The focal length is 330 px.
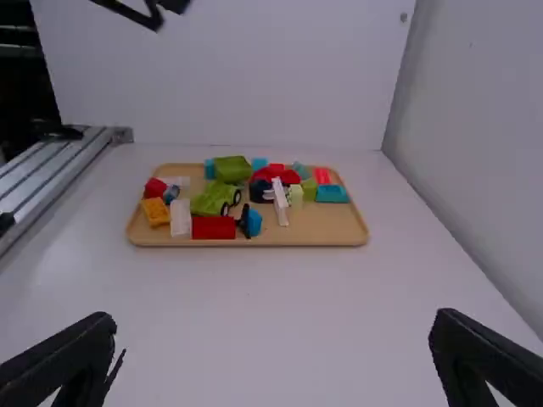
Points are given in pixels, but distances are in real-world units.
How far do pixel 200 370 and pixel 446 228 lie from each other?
50.1 cm

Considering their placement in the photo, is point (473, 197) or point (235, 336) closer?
point (235, 336)

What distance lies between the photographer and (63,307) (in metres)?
0.39

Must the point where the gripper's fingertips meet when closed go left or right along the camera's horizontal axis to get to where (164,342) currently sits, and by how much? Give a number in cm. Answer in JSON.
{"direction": "left", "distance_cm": 11.8}

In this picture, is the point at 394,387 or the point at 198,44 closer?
the point at 394,387

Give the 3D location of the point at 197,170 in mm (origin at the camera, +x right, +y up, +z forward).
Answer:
(-157, 76, 696)

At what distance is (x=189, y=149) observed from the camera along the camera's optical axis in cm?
79.1

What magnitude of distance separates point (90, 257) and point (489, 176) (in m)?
0.60

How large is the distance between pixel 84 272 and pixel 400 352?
0.40 meters

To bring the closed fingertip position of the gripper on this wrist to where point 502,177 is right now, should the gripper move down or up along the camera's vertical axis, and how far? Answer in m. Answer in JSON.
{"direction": "up", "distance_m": 0.079}

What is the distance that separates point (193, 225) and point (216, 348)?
0.658 ft

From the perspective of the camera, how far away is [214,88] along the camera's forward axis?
2.473 ft

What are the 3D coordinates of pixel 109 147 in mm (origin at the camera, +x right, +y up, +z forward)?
(-375, 139, 762)

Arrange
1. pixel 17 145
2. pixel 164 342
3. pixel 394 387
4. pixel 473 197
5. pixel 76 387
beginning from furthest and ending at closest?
1. pixel 17 145
2. pixel 473 197
3. pixel 164 342
4. pixel 394 387
5. pixel 76 387

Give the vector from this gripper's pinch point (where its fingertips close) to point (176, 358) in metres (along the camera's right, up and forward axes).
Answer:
(-0.100, -0.121, 0.248)

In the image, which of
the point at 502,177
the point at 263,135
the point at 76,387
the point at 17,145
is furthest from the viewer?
the point at 17,145

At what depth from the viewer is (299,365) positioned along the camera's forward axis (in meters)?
0.34

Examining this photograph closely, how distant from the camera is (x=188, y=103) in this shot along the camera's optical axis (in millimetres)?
767

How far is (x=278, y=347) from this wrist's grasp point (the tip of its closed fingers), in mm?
291

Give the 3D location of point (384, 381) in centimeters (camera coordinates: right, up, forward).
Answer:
(11.4, -17.7, 33.6)

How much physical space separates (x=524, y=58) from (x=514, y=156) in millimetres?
132

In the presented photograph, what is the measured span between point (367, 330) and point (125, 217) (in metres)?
0.41

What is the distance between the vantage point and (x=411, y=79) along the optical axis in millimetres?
756

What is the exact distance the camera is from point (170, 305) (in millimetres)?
399

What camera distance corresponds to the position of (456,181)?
0.59 metres

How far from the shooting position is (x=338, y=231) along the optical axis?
54.4 centimetres
